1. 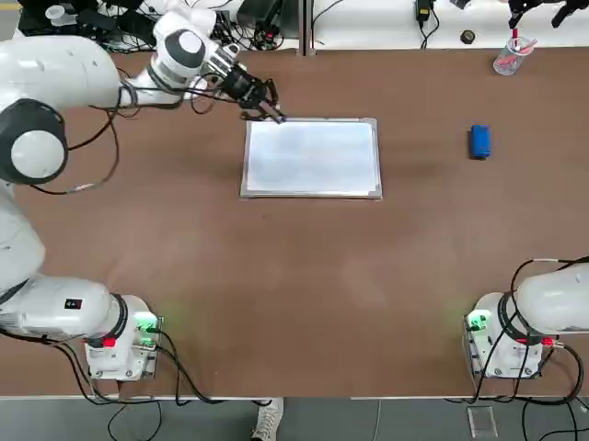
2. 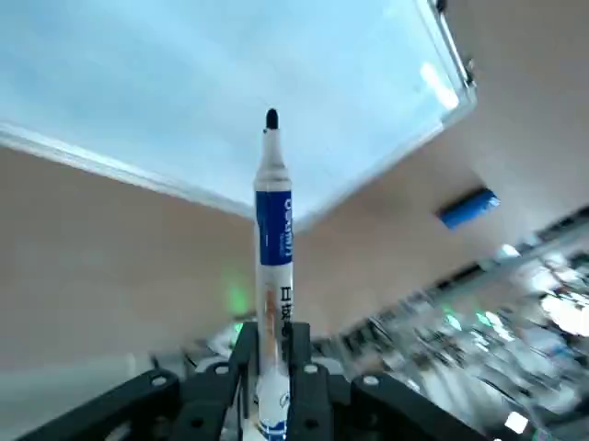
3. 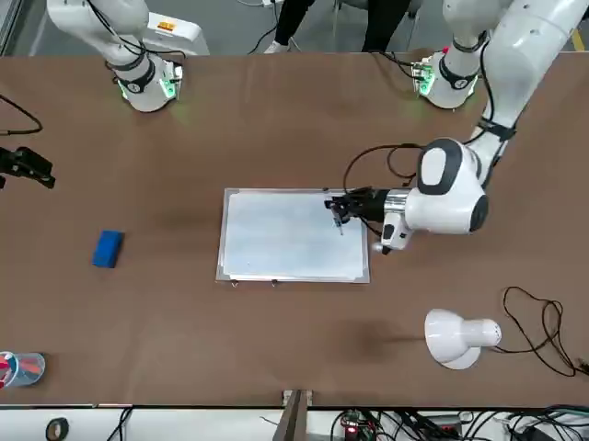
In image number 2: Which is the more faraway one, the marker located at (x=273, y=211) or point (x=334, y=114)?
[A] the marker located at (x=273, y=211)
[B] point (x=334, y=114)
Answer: [B] point (x=334, y=114)
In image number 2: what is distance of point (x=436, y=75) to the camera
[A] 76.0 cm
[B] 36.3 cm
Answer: [B] 36.3 cm
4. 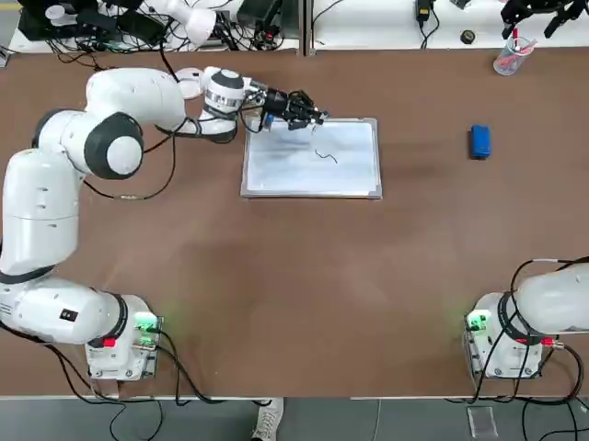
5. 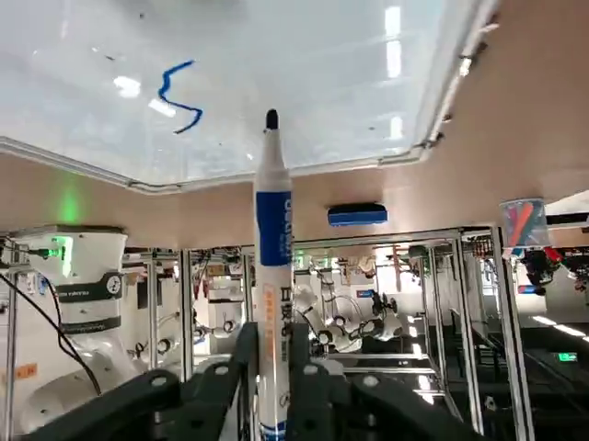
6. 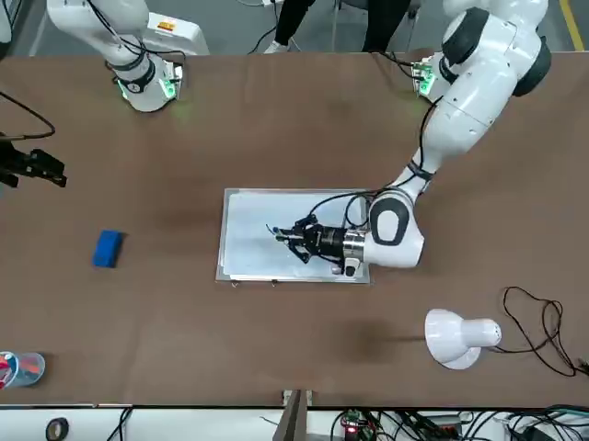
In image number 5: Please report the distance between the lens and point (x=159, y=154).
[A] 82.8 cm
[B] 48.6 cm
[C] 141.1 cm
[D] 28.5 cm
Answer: [D] 28.5 cm
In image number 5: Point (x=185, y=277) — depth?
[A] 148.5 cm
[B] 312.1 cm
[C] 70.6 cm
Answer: [A] 148.5 cm
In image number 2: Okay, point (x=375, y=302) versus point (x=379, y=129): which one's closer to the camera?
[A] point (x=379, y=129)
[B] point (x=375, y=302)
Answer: [A] point (x=379, y=129)
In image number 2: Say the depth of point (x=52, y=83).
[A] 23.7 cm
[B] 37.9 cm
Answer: [A] 23.7 cm
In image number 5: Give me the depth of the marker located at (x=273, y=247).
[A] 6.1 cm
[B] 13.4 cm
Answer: [B] 13.4 cm
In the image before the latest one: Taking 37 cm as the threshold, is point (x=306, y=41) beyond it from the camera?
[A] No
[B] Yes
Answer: [A] No
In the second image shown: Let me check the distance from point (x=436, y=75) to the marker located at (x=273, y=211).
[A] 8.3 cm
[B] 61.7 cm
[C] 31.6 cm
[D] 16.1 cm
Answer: [C] 31.6 cm
